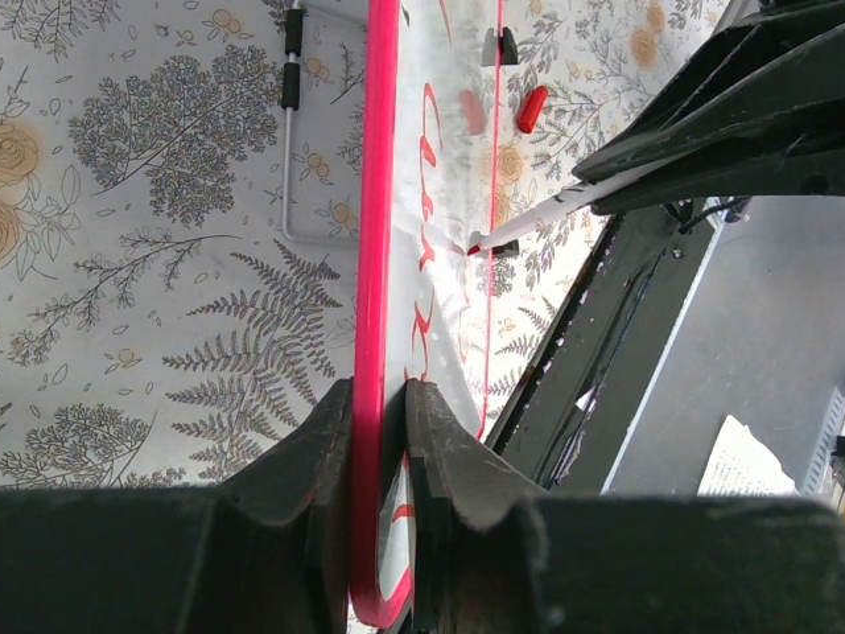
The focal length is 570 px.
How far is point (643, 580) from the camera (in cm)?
3.0
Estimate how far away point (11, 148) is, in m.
0.276
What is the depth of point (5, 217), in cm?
27.5
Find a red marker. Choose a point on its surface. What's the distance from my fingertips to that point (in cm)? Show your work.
Where the fingertips would meet: at (388, 395), depth ≈ 14.9 cm
Red marker: at (531, 111), depth ≈ 45.1 cm
Ahead = object depth − fingertip depth = 45.1 − 14.9 = 30.2 cm
Right of the fingertips ≈ 11.0 cm
Down from the fingertips ≈ -18.7 cm
Straight-line distance = √(ahead² + right² + down²) = √(30.2² + 11.0² + (-18.7)²) = 37.2 cm
